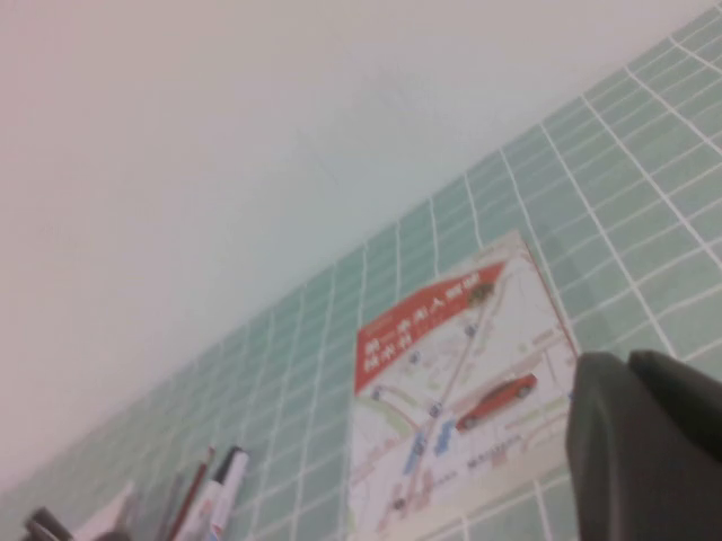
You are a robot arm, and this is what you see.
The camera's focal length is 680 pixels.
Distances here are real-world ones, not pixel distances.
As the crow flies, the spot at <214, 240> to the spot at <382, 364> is 0.33 m.
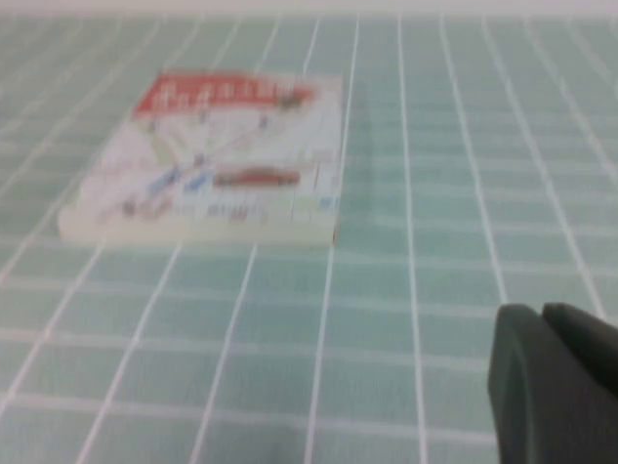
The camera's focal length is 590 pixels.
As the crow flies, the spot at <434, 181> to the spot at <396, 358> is 0.16 m.
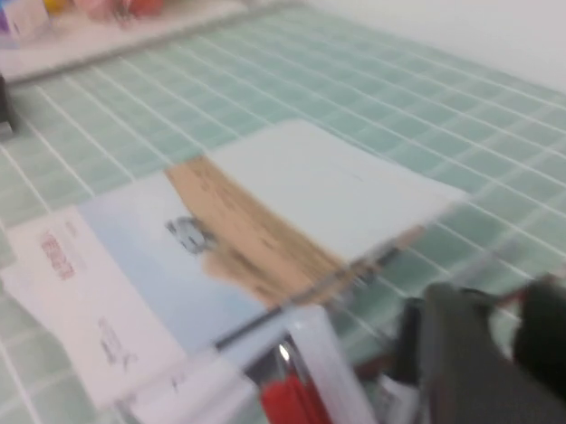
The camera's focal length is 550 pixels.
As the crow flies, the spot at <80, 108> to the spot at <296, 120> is 0.26 m.
